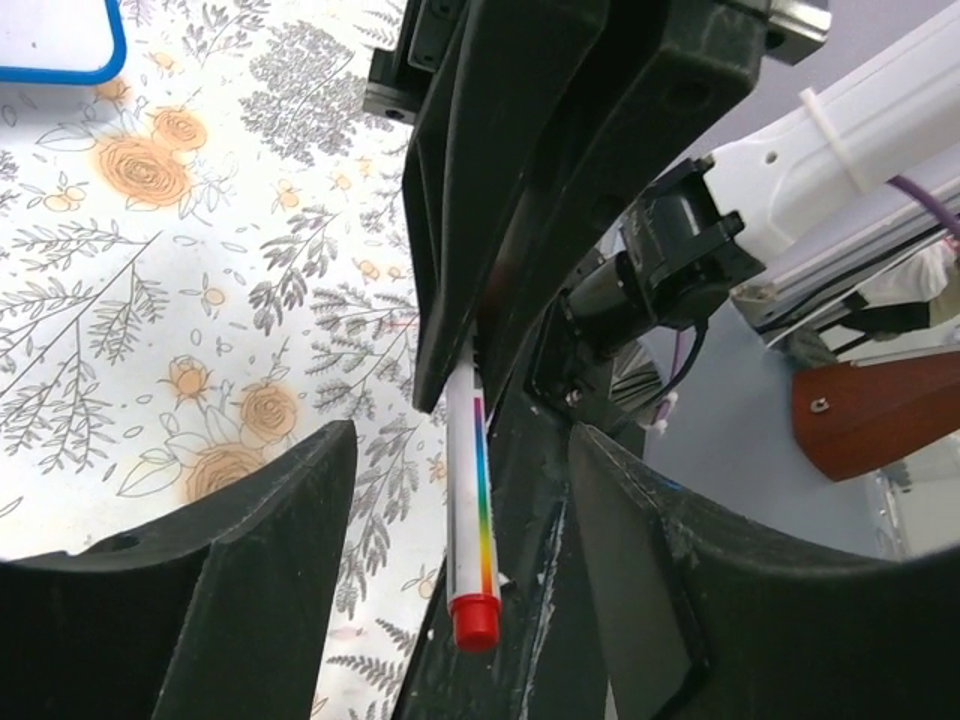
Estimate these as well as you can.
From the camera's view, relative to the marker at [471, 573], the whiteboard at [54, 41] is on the left.
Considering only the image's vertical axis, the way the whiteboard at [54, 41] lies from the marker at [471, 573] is up.
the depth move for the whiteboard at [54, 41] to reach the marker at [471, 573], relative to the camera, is closer
